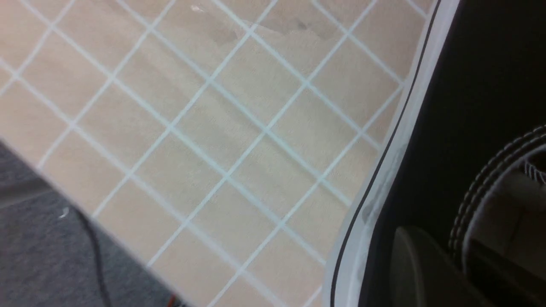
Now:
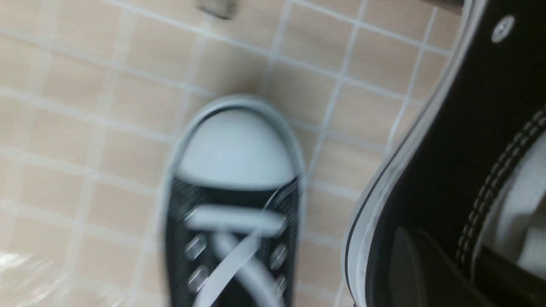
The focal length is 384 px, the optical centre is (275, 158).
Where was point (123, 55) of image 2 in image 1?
out of view
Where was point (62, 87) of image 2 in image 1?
out of view
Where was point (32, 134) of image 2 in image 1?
out of view
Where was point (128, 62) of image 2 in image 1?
out of view
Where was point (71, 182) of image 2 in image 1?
out of view
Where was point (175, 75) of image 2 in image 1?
out of view
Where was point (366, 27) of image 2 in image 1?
out of view
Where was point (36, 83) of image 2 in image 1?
out of view
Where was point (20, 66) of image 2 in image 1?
out of view
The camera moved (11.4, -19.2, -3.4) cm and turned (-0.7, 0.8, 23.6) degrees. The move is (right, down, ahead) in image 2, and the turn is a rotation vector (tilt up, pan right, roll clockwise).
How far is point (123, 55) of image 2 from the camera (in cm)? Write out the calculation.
Match in image 1: out of view, so can't triangulate
Depth by eye ≈ 26.4 cm
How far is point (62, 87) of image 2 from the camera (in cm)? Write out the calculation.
Match in image 1: out of view, so can't triangulate
Depth by eye ≈ 26.5 cm
